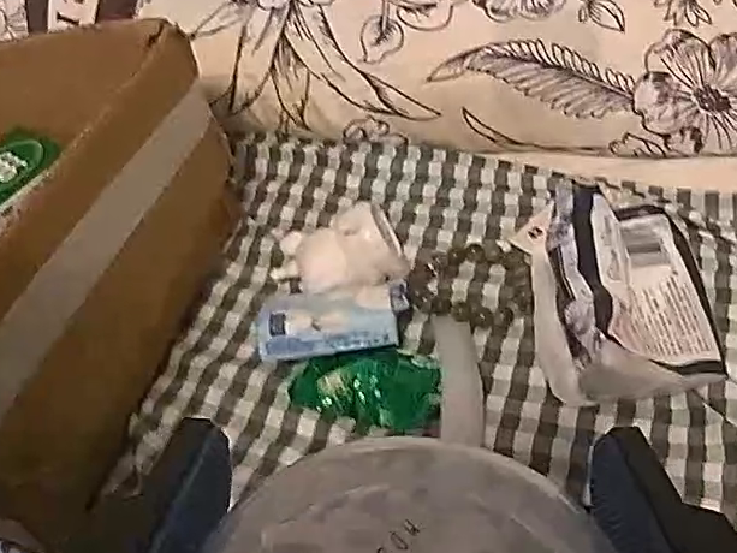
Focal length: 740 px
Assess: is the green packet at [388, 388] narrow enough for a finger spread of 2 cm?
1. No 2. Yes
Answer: 1
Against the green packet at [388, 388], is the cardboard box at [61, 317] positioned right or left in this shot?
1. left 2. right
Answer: 1
